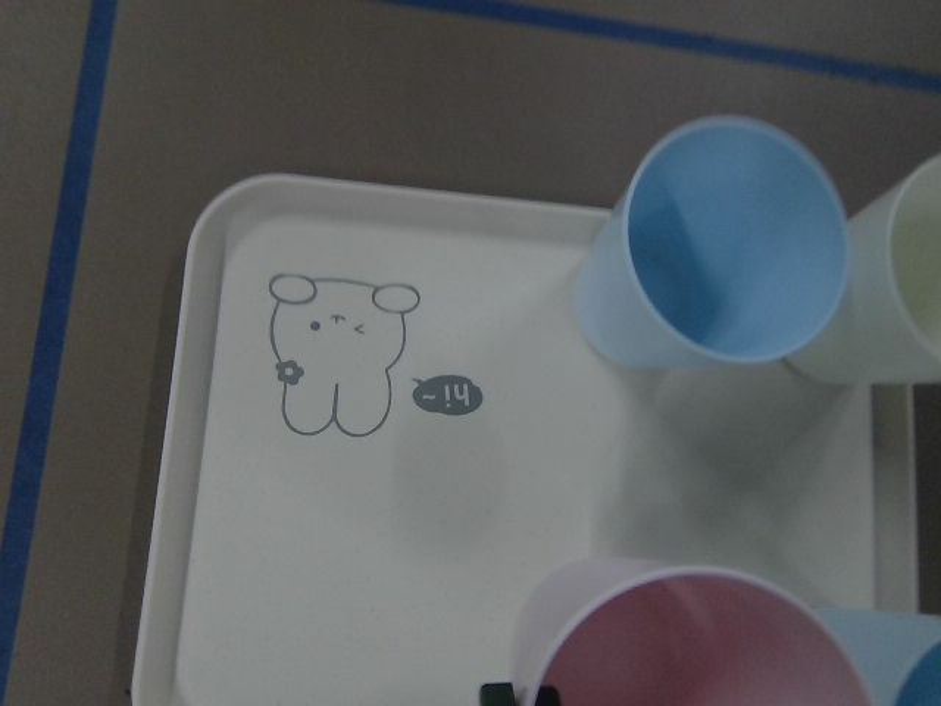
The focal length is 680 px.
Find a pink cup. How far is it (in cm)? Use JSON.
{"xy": [724, 653], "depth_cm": 23.0}
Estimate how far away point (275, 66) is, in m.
0.30
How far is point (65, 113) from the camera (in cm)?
27.9
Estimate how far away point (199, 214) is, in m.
0.28
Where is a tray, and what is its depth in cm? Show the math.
Position in the image: (403, 437)
Edges: (165, 440), (872, 440)
Apparent size = 872 - 165 = 707 px
Actual size ≈ 30.3 cm
Distance from the camera = focal length · actual size / apparent size = 680 · 30.3 / 707 = 29.1 cm
